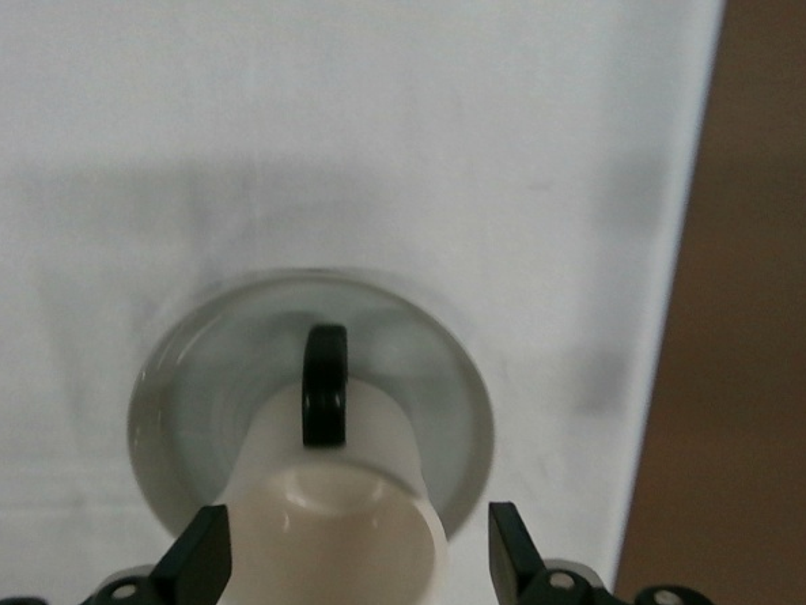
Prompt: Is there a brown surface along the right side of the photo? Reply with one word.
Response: Yes

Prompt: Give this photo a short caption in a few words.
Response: Gripper over a mug and plate

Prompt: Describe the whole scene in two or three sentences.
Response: A white mug with a black handle sits over a round, pale grey plate, with its open end towards the camera. The plate rests on a white, slightly creased surface, and a brown area runs down the right side. Two dark gripper fingers reach in from the bottom edge, one on either side of the mug.

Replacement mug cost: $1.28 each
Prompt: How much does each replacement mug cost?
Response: Each replacement mug costs $1.28.

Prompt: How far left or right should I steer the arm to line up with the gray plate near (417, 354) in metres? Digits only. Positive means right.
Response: 0.024

